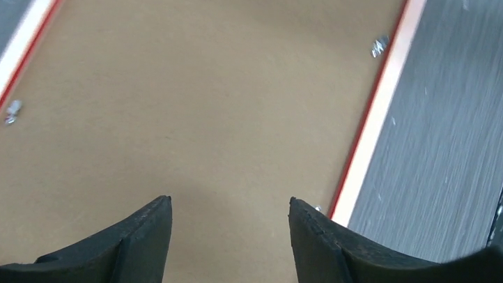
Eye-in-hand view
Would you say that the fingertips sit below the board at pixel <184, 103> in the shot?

yes

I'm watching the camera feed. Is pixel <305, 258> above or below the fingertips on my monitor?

below

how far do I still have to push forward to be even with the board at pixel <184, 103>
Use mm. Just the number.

142

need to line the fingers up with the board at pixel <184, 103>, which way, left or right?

left

